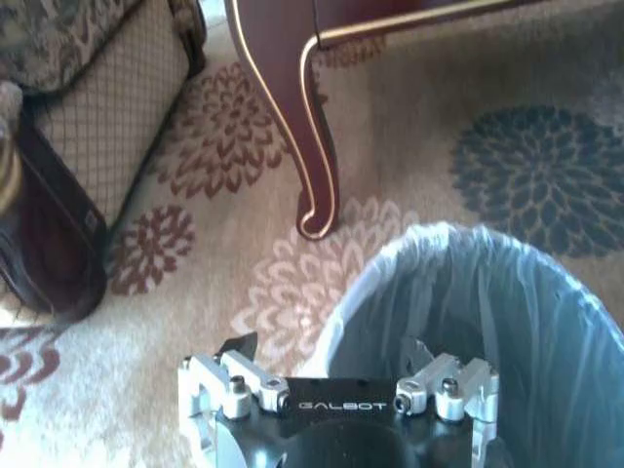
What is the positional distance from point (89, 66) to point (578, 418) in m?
0.920

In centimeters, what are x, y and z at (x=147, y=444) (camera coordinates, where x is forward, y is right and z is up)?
(50.3, -27.3, -25.0)

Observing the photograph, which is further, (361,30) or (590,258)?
(590,258)

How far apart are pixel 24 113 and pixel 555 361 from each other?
2.692ft

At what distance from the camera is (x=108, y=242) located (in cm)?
78.6

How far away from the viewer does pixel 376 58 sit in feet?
3.387

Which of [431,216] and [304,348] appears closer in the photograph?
[304,348]

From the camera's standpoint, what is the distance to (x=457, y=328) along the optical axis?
0.350 meters

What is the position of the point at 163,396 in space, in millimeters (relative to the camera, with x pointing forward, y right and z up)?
(545, -267, -207)

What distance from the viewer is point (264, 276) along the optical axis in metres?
0.648

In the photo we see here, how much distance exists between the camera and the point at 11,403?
22.94 inches

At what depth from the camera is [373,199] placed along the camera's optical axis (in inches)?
27.85

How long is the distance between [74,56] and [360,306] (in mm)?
688

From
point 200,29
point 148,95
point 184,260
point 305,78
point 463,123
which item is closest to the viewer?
point 305,78

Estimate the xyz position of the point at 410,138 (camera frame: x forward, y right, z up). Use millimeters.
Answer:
(790, 235, 185)

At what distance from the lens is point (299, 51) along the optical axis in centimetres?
45.1

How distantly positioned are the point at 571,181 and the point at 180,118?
1.078 meters

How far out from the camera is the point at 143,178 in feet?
2.979

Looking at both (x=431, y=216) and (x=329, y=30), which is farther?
(x=431, y=216)

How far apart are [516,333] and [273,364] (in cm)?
36.9

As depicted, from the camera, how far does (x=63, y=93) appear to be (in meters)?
0.620

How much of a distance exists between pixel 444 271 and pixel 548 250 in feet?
1.277

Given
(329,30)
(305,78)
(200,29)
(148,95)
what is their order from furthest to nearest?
(200,29)
(148,95)
(305,78)
(329,30)
